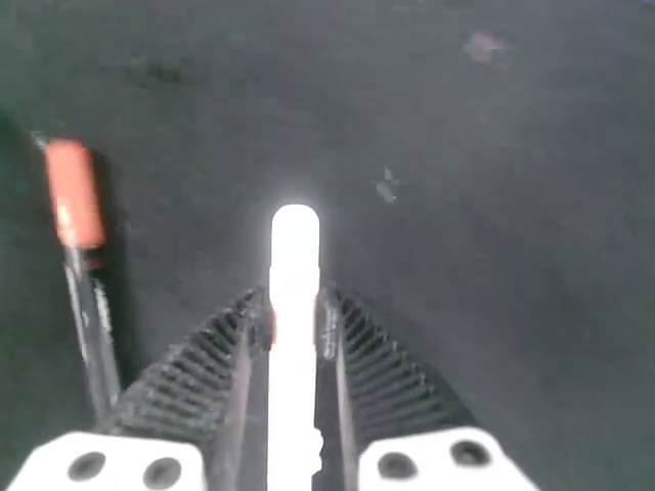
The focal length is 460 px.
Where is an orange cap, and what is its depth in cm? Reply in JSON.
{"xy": [75, 205], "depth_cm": 11.5}
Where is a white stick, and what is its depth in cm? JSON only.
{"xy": [295, 247], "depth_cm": 12.3}
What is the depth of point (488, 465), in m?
0.074
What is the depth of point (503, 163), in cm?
12.0
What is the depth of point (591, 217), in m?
0.124
